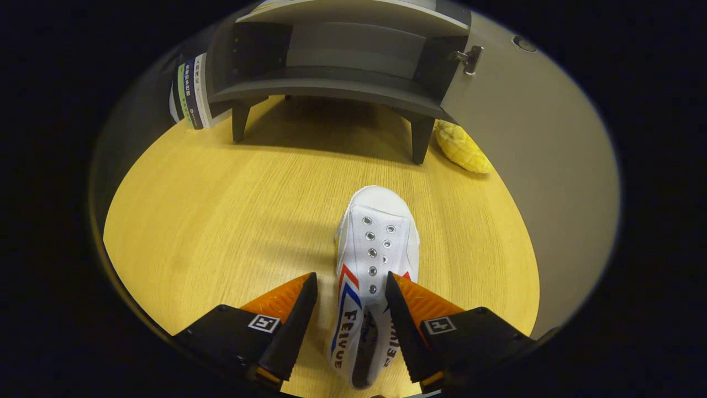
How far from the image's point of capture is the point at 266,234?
17.5cm

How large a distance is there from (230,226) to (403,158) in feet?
0.892

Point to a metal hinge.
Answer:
[469, 58]

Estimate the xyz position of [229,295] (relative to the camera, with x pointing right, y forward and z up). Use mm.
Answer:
(-130, 126, -104)

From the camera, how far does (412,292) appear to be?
0.109 m

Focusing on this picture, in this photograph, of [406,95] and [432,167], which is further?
[432,167]

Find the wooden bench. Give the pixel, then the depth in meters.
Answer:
(346, 79), 0.207 meters

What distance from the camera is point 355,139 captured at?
0.295m

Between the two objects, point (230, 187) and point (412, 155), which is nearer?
point (230, 187)

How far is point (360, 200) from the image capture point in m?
0.165

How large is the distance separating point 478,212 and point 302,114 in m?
0.405

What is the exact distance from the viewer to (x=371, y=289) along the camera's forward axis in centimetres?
12.8

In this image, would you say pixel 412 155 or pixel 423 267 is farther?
pixel 412 155

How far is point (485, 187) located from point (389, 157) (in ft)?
0.640

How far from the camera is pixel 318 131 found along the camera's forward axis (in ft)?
0.985

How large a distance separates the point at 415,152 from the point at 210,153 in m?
0.360

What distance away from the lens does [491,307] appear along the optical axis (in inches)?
5.66

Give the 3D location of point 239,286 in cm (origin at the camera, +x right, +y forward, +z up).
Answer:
(-11.8, 13.6, -9.2)

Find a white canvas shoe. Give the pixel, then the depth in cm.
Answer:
[375,265], 13.8 cm

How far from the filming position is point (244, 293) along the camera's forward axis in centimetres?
13.2
